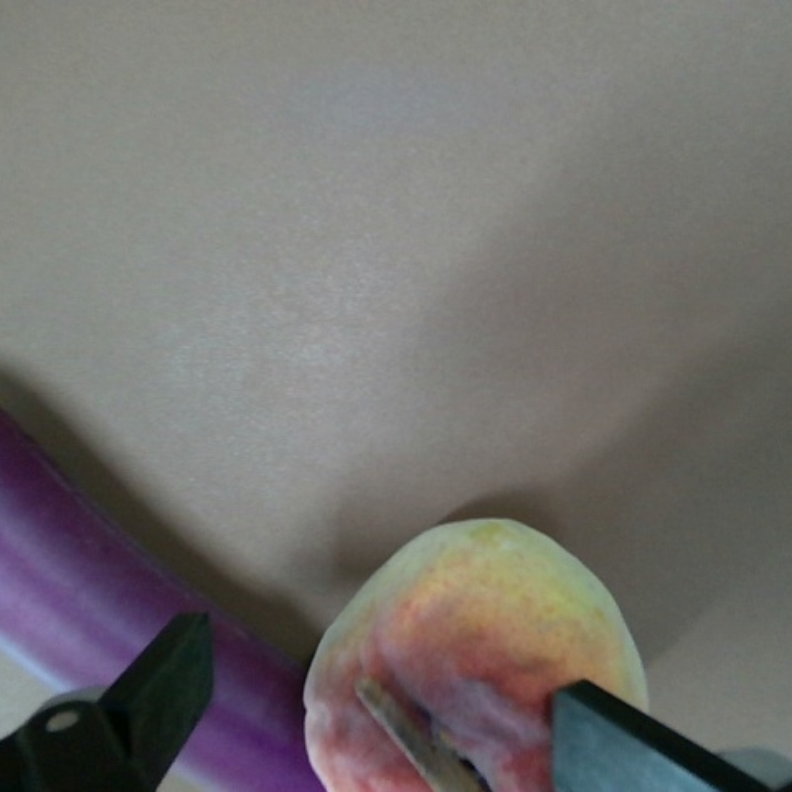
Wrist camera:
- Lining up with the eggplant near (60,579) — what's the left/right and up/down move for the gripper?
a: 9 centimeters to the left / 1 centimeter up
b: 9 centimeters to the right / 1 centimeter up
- a
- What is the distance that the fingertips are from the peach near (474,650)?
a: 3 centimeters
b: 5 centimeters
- a
